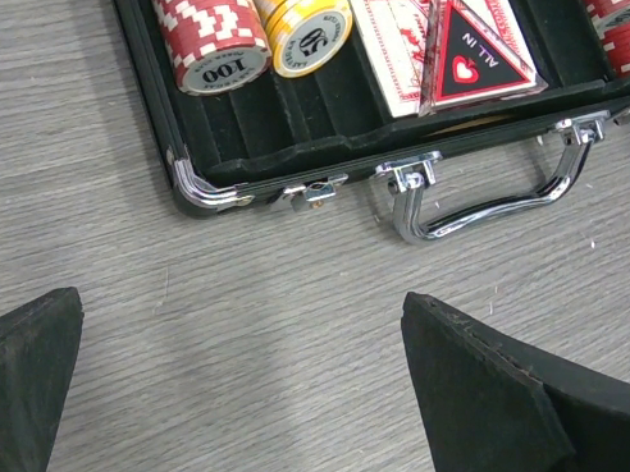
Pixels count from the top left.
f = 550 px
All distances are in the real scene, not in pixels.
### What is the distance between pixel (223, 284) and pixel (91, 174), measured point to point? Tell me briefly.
Straight line: 7 cm.

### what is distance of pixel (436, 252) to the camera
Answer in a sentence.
That's 27 cm.

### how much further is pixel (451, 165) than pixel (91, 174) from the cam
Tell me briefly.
Approximately 7 cm.

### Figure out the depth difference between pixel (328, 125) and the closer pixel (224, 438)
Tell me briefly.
4 cm.

